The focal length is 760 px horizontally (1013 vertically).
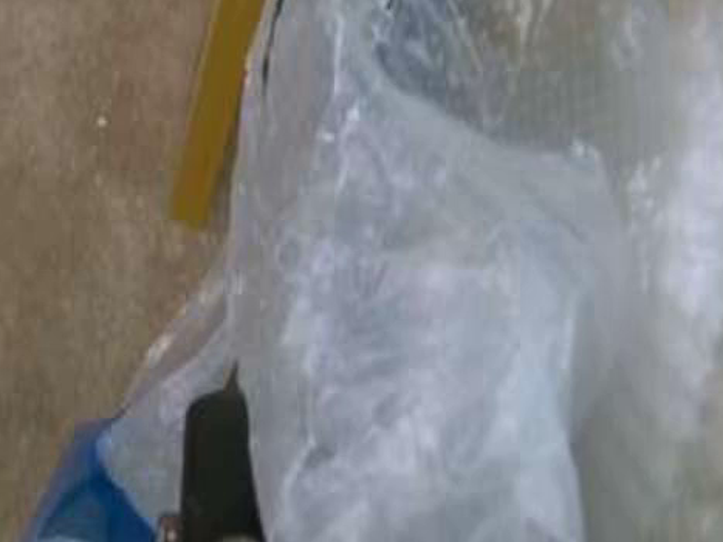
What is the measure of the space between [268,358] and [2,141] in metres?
0.459

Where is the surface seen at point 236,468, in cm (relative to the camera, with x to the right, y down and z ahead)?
(-2.0, 2.4, 11.9)

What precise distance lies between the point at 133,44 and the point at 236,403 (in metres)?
0.519

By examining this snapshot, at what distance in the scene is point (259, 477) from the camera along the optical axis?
11.1 cm

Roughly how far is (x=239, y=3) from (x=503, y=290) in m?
0.370

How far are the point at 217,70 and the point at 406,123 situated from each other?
1.224 feet

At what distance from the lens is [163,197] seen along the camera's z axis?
0.534m

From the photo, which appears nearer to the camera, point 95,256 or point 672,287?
point 672,287

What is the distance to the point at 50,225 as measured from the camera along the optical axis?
1.597ft

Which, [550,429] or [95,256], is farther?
[95,256]

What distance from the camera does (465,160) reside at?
11.6cm

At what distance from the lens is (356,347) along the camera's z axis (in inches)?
4.11

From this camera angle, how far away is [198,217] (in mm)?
529

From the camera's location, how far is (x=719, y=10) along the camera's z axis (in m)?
0.144

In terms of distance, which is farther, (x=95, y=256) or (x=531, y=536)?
(x=95, y=256)

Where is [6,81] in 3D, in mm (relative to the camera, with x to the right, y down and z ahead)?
(-258, -106, 529)

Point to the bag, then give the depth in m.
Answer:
[409,335], 0.103 m

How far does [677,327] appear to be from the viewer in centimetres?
13.0
